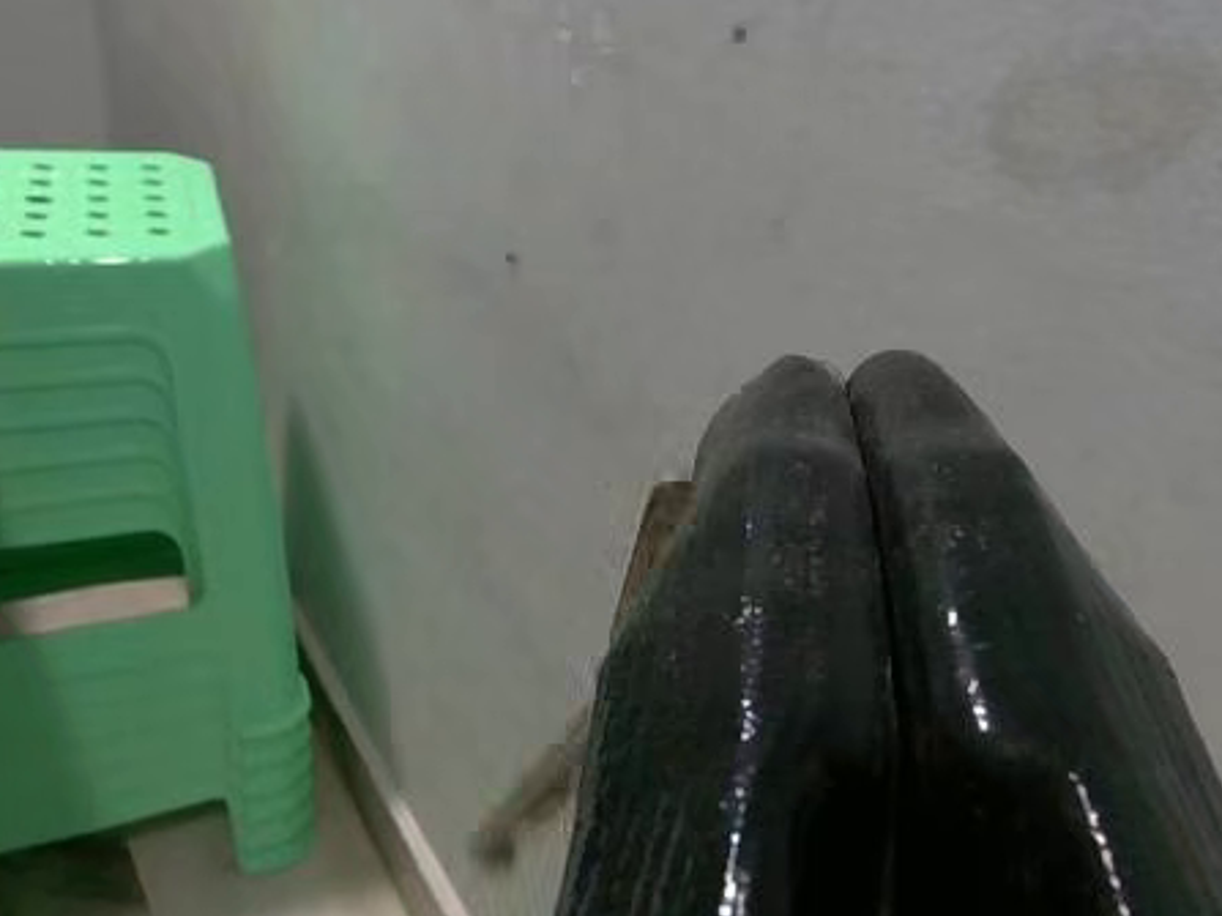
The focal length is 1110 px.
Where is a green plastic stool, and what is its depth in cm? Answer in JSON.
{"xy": [113, 717], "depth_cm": 85.1}
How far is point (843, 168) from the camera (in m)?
0.412
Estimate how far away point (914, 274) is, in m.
0.388
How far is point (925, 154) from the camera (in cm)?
37.9
